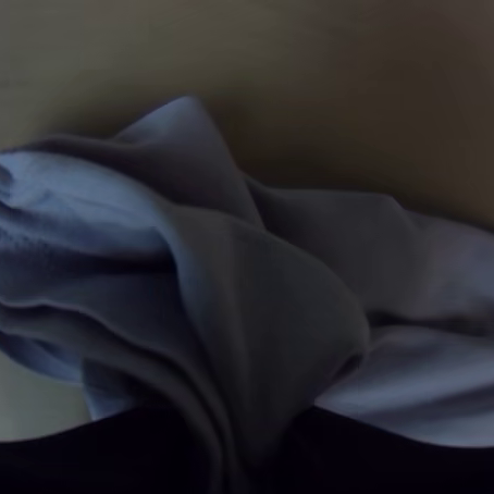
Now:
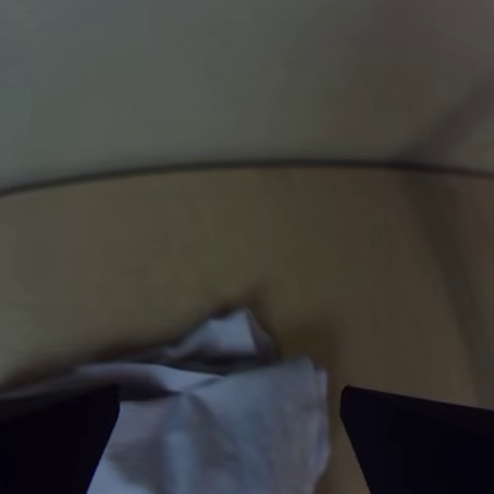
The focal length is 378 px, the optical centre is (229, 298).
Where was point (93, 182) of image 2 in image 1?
out of view
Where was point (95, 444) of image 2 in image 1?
on the gripper
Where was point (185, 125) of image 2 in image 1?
out of view
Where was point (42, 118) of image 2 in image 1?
out of view
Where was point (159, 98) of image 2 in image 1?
out of view
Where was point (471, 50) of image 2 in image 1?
out of view
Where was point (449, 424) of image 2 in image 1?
on the gripper
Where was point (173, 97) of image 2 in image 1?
out of view
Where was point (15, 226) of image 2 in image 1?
out of view
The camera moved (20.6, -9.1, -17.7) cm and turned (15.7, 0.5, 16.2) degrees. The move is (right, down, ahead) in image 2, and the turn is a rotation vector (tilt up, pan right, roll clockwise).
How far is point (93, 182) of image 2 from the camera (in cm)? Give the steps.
Match in image 1: out of view, so can't triangulate
Estimated depth ≈ 39.5 cm
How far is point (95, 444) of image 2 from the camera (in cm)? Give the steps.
Match in image 1: it moves with the camera, so can't triangulate
Estimated depth ≈ 8.6 cm
